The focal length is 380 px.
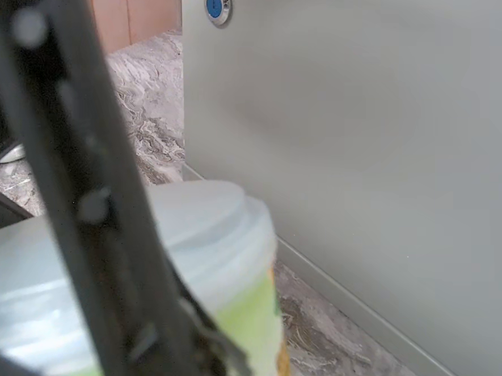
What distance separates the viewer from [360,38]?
0.712 feet

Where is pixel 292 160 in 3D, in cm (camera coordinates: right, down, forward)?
(2.4, -1.8, 28.4)

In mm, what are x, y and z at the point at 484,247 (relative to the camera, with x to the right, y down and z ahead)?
(104, 27, 221)

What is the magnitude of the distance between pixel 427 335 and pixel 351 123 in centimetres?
12.8

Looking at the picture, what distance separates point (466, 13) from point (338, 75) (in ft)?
0.202

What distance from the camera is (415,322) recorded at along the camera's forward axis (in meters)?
0.269

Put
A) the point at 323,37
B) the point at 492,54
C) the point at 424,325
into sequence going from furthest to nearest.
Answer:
the point at 424,325 → the point at 323,37 → the point at 492,54

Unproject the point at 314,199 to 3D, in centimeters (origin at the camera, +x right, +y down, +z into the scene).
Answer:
(3.8, 0.8, 28.5)

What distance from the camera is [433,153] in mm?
218

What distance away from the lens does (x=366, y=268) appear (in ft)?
0.908

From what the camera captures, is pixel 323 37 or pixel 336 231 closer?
pixel 323 37

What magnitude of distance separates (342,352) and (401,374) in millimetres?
34

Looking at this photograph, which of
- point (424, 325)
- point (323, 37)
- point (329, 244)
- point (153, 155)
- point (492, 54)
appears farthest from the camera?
point (153, 155)

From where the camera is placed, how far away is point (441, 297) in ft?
0.815

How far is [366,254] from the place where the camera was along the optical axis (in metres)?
0.274

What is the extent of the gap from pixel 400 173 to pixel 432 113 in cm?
3.5

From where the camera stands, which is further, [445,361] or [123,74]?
[123,74]

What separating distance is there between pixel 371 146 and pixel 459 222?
53mm

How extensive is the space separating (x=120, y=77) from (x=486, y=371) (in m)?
0.518

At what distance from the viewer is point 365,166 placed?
246 mm

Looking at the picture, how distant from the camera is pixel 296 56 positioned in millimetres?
248

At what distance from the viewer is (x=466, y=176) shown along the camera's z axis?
0.697 ft
